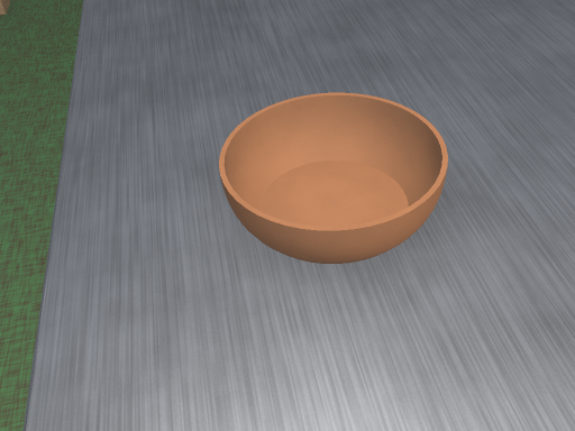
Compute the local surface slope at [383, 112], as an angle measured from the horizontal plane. 86 degrees.
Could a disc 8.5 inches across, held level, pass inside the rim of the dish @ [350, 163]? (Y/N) N.
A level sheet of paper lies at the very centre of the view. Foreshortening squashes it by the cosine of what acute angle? 48 degrees.
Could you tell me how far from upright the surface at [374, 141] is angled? 29 degrees.
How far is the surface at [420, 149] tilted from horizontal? 75 degrees.
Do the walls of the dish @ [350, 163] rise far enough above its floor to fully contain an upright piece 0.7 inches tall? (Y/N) Y.
